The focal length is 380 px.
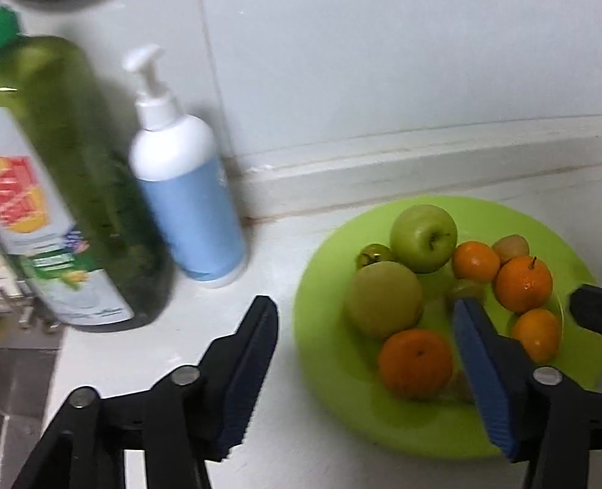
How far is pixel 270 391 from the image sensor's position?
23.1cm

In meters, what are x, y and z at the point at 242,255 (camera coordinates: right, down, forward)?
(-0.047, 0.009, 0.299)

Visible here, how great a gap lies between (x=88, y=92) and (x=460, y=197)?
0.987 ft

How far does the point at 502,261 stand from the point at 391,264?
0.09 m

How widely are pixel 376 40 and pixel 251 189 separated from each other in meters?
0.17

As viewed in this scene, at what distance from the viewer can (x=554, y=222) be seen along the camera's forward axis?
29.0 centimetres

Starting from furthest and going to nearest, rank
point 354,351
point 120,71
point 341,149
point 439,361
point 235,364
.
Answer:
point 341,149 → point 120,71 → point 354,351 → point 439,361 → point 235,364

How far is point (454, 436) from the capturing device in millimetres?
173

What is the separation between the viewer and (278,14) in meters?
0.24

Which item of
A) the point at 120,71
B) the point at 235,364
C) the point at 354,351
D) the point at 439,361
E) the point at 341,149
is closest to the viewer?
the point at 235,364

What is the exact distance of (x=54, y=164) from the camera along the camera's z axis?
0.18 metres

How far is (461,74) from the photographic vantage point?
28.0cm

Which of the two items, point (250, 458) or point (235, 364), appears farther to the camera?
point (250, 458)

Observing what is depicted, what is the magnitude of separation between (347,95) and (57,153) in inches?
8.89

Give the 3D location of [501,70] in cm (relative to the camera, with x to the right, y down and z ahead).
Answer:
(17.7, -15.7, 27.6)

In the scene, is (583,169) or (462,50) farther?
(583,169)

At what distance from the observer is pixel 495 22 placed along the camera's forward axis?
24.4cm

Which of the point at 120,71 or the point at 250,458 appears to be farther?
the point at 120,71

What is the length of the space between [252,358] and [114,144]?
0.660ft

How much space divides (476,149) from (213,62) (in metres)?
0.25

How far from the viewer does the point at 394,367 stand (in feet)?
0.63

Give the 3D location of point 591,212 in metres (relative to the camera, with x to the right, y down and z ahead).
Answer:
(0.286, -0.026, 0.289)

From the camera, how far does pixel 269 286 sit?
0.30m
